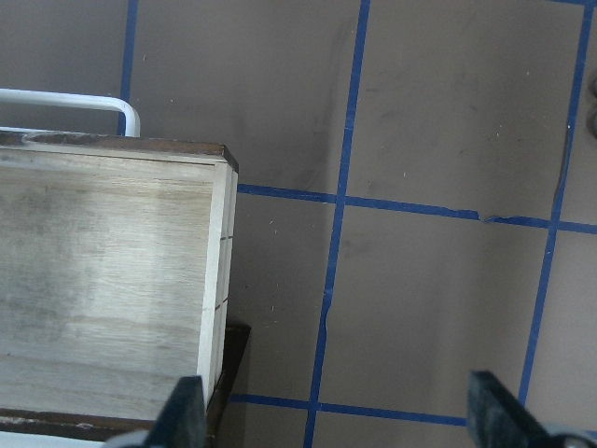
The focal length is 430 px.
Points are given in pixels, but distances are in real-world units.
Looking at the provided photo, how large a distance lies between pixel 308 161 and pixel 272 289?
14.8 cm

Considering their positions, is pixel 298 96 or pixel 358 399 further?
pixel 358 399

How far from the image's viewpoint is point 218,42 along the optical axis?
0.456 meters

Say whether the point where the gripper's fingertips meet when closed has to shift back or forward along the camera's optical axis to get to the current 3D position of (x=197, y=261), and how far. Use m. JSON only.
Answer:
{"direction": "forward", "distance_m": 0.202}

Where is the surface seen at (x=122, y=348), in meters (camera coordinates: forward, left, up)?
(0.360, 0.147, -0.102)

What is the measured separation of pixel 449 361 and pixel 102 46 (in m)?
0.514

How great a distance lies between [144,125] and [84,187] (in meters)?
0.128

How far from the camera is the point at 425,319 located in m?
0.487

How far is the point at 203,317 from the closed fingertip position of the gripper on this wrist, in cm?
17.4

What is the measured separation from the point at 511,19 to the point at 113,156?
41.9 cm

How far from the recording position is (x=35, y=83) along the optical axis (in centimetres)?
46.1

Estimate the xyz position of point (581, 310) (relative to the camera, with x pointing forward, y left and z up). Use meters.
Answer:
(0.487, -0.318, -0.095)

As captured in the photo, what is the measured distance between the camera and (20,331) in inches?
14.11

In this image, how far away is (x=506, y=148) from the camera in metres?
0.468

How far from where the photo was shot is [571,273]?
1.583 ft

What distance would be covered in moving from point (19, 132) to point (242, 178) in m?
0.215

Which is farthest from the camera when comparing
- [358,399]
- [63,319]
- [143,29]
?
[358,399]

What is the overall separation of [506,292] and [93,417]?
1.381 feet

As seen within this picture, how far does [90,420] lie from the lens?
0.932 feet

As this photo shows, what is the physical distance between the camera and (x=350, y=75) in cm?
46.0

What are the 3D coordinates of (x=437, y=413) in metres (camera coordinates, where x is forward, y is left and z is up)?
(0.499, -0.158, -0.216)

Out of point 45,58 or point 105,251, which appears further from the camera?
point 45,58

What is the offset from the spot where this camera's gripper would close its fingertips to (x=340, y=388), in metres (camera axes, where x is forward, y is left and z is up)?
(0.335, -0.035, -0.129)

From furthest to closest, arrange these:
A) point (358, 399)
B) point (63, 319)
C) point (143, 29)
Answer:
point (358, 399) → point (143, 29) → point (63, 319)

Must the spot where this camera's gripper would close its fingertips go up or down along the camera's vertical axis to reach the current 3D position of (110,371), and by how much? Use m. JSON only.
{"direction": "down", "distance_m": 0.063}

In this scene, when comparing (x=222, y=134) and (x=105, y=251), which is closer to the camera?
(x=105, y=251)

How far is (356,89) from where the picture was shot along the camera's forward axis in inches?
18.16
